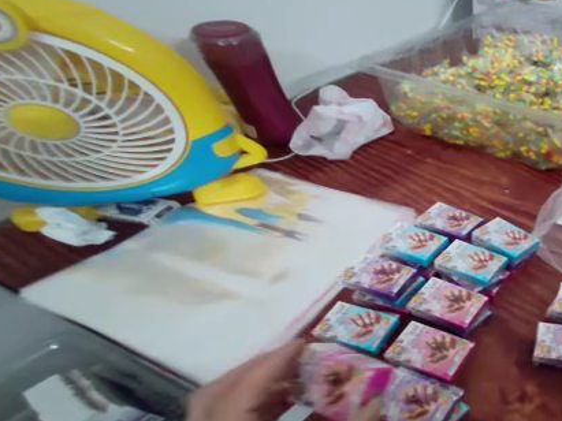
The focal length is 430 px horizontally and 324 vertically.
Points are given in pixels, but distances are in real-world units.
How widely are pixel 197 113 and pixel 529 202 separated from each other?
365mm

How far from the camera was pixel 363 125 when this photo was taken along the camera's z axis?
22.76 inches

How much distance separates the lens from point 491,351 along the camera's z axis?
1.136ft

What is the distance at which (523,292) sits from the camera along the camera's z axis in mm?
381

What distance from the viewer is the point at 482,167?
55.0 cm

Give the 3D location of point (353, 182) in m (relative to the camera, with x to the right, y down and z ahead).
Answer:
(0.086, -0.049, 0.592)

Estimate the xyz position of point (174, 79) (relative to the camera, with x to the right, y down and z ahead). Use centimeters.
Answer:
(-8.0, -15.6, 50.2)

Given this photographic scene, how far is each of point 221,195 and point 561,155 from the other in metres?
0.413

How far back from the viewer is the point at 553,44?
2.185ft

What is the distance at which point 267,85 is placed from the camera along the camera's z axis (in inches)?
24.41

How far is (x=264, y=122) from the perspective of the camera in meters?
0.640

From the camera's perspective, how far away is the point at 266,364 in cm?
23.9

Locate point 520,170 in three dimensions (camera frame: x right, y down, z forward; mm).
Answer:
(293, -78, 524)

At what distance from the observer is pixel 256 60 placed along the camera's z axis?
593 millimetres
